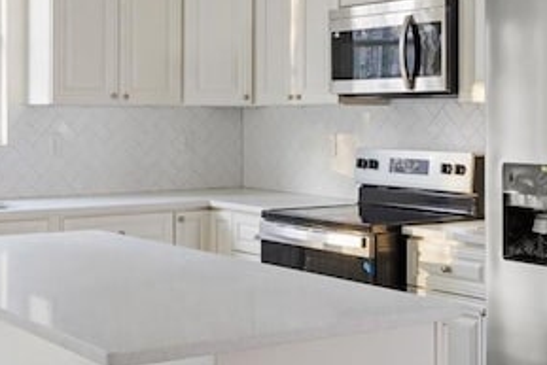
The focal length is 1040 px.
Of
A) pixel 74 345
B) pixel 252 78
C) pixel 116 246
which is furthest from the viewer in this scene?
pixel 252 78

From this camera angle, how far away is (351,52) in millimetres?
4726

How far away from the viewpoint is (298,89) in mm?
5136

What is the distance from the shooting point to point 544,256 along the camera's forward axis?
338 cm

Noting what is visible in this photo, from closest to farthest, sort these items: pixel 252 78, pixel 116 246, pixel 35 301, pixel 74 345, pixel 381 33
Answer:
1. pixel 74 345
2. pixel 35 301
3. pixel 116 246
4. pixel 381 33
5. pixel 252 78

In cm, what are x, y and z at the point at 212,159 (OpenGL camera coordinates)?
(-35, 13, -594)

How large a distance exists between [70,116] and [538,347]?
2.92 meters

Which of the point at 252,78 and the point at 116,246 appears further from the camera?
the point at 252,78

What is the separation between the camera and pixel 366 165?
4.98m

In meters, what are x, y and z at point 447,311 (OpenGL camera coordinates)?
(0.38, -0.28, -2.32)

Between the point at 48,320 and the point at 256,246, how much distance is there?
2814mm

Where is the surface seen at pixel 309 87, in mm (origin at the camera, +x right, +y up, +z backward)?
(174, 460, -5067)

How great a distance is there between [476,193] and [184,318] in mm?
2495

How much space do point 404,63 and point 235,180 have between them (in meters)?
1.90

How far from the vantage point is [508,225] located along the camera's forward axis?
3475mm

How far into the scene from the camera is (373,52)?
4.60m

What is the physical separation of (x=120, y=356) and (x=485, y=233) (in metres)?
2.05

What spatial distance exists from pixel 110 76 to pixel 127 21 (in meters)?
0.30

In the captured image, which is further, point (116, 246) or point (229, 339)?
point (116, 246)

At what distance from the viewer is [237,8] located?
5394 mm

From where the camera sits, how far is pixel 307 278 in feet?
8.76

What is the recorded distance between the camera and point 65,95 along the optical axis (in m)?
5.05

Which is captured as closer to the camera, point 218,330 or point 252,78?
point 218,330
